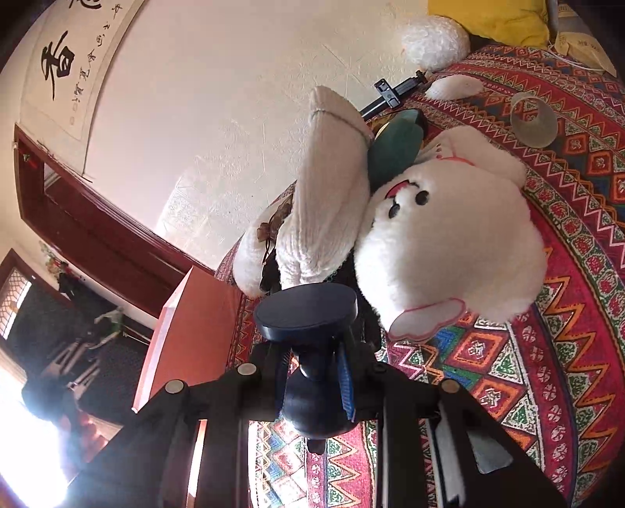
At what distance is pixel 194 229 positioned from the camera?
0.865 metres

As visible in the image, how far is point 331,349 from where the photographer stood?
0.098 metres

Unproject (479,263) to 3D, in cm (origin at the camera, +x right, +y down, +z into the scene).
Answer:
(8.3, 0.3, 9.5)

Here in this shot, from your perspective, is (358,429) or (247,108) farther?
(247,108)

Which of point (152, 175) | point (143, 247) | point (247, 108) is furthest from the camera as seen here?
point (143, 247)

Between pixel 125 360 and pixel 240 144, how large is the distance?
2157 millimetres

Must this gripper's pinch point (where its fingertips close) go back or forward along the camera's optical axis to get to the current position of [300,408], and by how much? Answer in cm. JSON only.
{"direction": "back", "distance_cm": 3.6}

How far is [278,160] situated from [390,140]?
55.7 centimetres

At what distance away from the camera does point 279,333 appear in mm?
90

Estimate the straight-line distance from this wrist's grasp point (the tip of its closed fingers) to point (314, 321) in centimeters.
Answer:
3.8

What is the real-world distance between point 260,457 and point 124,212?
1044 mm

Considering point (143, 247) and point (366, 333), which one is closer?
point (366, 333)

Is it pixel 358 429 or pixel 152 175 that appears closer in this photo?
pixel 358 429

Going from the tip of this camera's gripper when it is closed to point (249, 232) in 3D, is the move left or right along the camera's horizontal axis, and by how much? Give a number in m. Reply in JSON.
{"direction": "left", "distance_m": 0.093}

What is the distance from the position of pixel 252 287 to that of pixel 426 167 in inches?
10.95

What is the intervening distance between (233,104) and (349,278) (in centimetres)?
61.5

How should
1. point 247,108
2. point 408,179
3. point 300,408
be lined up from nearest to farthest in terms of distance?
point 300,408, point 408,179, point 247,108

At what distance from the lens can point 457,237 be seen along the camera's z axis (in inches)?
3.96

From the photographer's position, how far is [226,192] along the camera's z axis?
2.449 feet

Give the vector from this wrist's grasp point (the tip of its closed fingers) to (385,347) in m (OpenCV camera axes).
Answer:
(0.064, 0.039, 0.056)

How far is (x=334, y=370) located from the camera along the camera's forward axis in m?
0.100

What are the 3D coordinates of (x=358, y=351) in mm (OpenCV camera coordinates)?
(20, 37, 89)

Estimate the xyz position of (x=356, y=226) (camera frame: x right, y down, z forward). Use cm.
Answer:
(3.2, -2.1, 15.8)

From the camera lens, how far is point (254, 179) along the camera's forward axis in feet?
2.328

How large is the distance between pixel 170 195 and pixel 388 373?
903 mm

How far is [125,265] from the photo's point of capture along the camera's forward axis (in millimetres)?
1356

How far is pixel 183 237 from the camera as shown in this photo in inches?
35.34
